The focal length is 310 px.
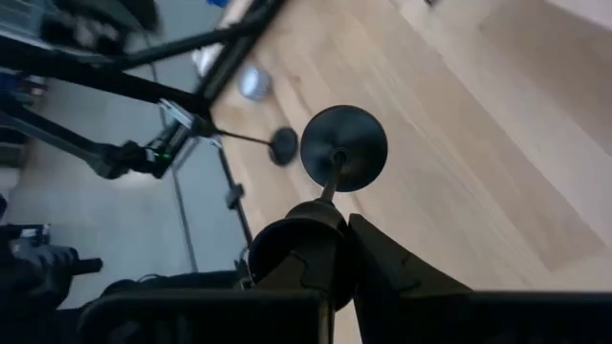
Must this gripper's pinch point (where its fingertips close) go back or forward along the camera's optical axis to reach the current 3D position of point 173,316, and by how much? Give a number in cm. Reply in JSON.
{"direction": "back", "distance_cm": 7.4}

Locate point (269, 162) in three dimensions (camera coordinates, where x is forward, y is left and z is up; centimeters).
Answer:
(56.2, 6.9, 2.0)

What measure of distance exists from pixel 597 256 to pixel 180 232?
2.586m

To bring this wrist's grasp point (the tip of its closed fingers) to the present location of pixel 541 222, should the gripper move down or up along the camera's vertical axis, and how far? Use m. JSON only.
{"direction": "down", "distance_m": 0.027}

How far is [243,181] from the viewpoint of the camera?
2.005 feet

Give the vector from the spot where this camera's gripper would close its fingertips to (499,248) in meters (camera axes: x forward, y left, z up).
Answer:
(0.202, -0.184, -0.058)

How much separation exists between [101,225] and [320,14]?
13.823 feet

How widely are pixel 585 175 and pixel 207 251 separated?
2196mm

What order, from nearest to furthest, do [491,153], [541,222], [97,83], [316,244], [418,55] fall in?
[316,244] → [541,222] → [491,153] → [418,55] → [97,83]

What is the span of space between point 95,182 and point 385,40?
471.6 cm

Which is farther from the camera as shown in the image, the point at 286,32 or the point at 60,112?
the point at 60,112

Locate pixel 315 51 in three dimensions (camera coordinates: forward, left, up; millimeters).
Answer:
(509, -13, 203)

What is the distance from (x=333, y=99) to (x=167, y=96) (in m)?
0.379

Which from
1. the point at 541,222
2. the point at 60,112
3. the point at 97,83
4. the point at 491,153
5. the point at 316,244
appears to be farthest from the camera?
the point at 60,112

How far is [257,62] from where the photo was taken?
61.4 centimetres

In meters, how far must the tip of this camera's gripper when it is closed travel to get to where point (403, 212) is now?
0.296

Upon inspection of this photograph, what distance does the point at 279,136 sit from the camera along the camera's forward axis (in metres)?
0.535

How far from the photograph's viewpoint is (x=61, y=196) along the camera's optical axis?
509.3cm

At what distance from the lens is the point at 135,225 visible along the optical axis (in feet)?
10.148

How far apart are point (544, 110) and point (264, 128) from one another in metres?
0.423

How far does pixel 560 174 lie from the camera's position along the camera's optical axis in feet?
0.928

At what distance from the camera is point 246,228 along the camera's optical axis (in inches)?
23.31

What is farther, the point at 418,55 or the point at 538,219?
the point at 418,55

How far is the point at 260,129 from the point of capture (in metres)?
0.588

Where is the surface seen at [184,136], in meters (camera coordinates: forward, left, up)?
(0.772, 0.309, 0.095)

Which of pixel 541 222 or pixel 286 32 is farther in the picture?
pixel 286 32

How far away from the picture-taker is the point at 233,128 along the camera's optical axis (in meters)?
0.648
